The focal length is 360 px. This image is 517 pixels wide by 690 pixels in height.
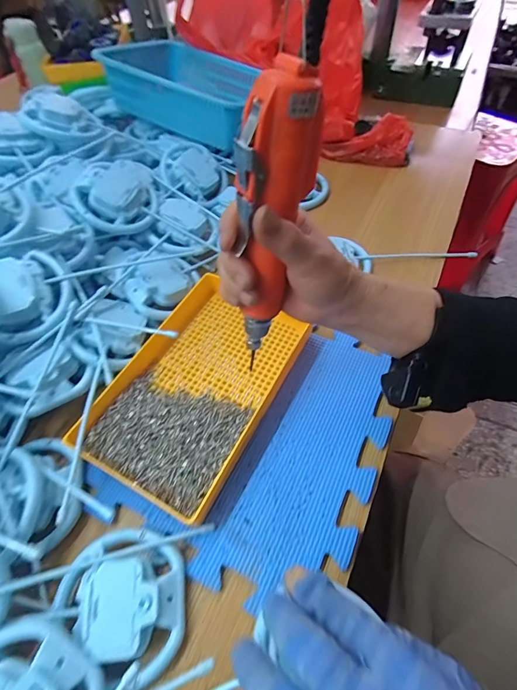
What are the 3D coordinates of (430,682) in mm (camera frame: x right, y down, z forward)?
(81, 159, 171)

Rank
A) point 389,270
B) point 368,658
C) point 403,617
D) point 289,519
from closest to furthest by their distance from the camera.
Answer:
point 368,658, point 289,519, point 403,617, point 389,270

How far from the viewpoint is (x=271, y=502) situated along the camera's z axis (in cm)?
32.7

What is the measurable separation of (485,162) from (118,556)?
1.56 m

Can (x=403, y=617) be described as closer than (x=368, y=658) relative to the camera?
No

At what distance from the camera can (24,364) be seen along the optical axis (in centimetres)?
36.3

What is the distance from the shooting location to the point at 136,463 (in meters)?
0.33

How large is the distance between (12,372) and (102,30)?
0.95 metres

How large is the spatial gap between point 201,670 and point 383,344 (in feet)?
0.88

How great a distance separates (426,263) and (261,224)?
0.40 m

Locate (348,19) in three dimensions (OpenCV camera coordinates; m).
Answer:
(0.155, -0.561, 0.626)

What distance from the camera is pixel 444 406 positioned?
32.4cm

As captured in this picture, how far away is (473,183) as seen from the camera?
130.0 cm

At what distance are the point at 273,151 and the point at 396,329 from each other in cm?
16.7

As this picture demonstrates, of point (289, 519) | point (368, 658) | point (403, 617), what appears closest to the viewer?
point (368, 658)

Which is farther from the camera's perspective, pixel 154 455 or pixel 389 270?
pixel 389 270

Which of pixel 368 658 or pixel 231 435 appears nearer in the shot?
pixel 368 658

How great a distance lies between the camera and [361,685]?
170mm

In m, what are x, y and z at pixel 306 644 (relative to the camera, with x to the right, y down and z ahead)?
(0.024, 0.151, 0.184)

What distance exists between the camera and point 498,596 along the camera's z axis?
274 mm

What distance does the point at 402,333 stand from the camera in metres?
0.29

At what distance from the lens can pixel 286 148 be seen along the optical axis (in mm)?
200

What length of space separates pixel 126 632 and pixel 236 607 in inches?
3.21
